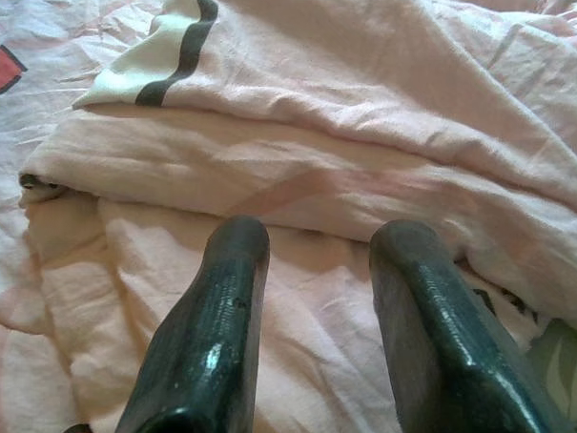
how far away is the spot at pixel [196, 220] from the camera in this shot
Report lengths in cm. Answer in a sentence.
The image puts the spot at pixel [196, 220] at a depth of 17.7 centimetres.
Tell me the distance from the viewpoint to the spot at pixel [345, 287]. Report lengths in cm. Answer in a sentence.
The spot at pixel [345, 287] sits 16.0 centimetres from the camera.
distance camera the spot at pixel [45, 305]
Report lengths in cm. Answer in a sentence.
In camera coordinates, the spot at pixel [45, 305] has a depth of 18.8 centimetres.
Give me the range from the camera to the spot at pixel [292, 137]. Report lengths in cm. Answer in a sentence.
The spot at pixel [292, 137] is at a depth of 16.6 centimetres.
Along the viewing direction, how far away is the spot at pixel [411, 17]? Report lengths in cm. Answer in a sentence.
The image puts the spot at pixel [411, 17] at a depth of 17.5 centimetres.
